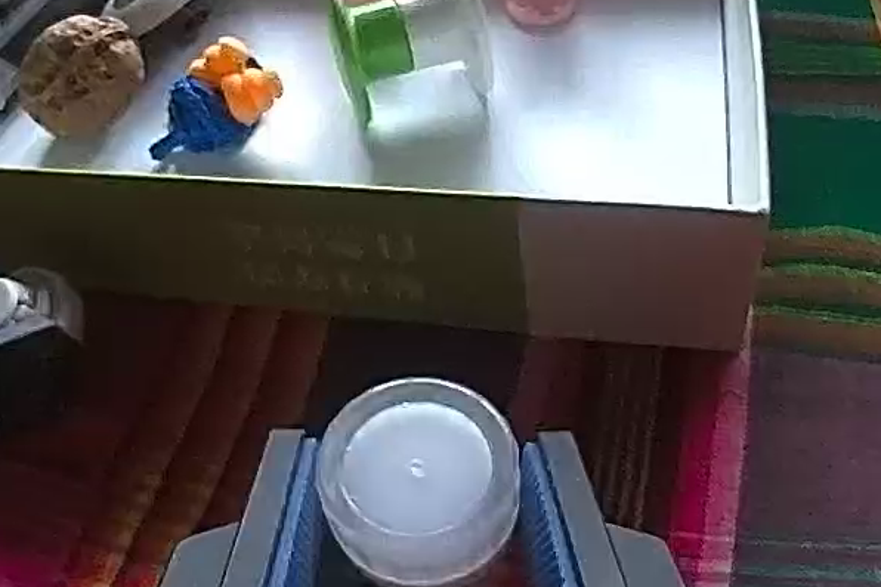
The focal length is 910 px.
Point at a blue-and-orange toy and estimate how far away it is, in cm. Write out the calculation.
Location: (223, 96)
Edge pixels: (175, 80), (244, 141)
Apparent span = √((244 − 175)² + (141 − 80)²) = 92 px
Real span ≈ 2.0 cm
Distance = focal length × real span ÷ apparent span = 910 × 2.0 ÷ 92 = 19.8 cm
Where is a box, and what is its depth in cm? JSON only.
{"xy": [609, 203], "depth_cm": 12.8}
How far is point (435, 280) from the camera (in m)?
0.150
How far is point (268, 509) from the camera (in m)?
0.101
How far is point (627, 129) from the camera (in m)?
0.189
